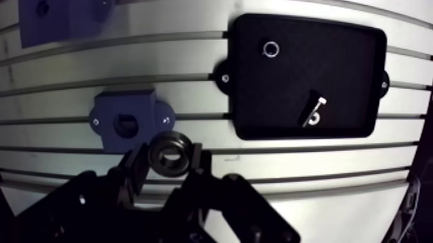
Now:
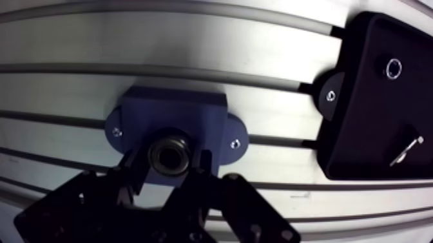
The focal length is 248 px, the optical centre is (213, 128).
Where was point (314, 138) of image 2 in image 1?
[227, 111]
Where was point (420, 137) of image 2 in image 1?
[321, 99]
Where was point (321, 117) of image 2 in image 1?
[227, 95]
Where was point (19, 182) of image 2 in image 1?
[36, 173]
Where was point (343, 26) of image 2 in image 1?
[226, 29]
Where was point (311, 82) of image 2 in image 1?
[211, 72]
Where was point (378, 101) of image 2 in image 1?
[272, 76]
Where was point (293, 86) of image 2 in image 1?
[203, 77]
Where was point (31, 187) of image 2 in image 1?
[46, 175]
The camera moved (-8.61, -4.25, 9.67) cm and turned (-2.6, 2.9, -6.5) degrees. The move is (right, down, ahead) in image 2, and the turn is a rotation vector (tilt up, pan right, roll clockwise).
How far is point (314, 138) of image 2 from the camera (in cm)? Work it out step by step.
Same point in image 1: (227, 111)
Lens distortion: too large to triangulate
Estimated depth ≈ 20.6 cm
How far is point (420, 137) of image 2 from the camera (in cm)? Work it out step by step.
Same point in image 1: (321, 99)
Lens distortion: too large to triangulate
Estimated depth ≈ 18.1 cm
